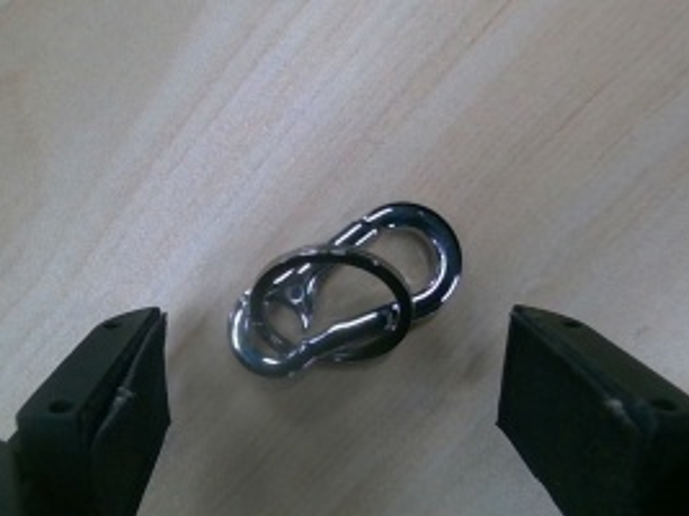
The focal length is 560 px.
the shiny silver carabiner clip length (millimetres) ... 49
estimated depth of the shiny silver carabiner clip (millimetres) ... 111
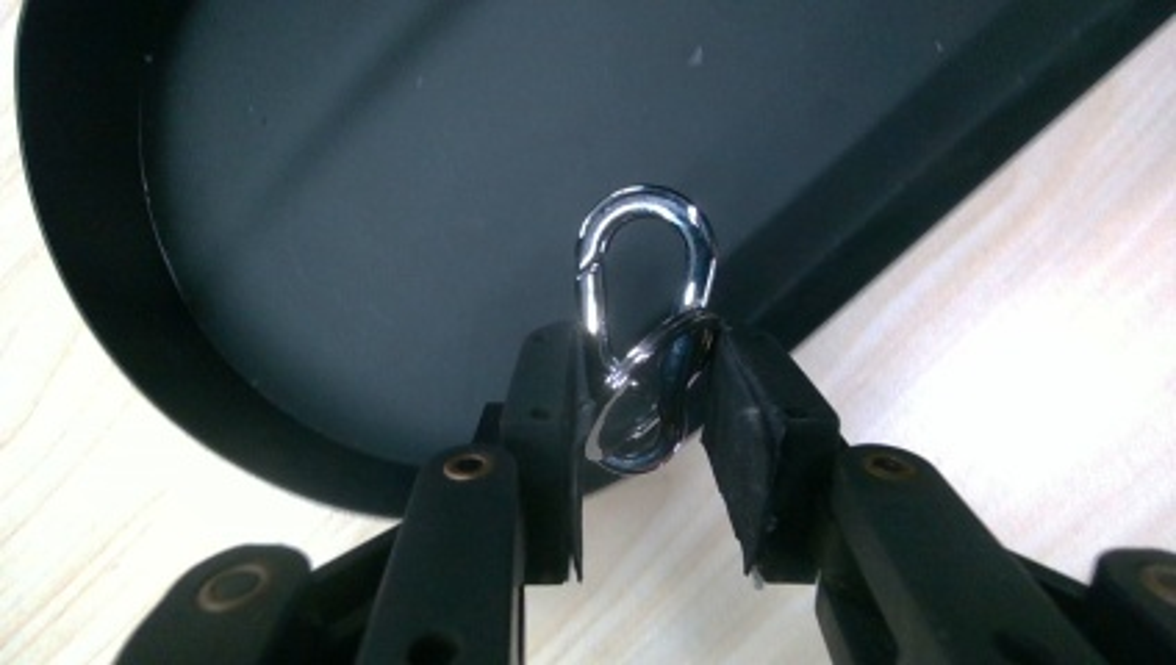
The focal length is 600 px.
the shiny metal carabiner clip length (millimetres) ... 48
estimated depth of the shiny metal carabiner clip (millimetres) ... 105
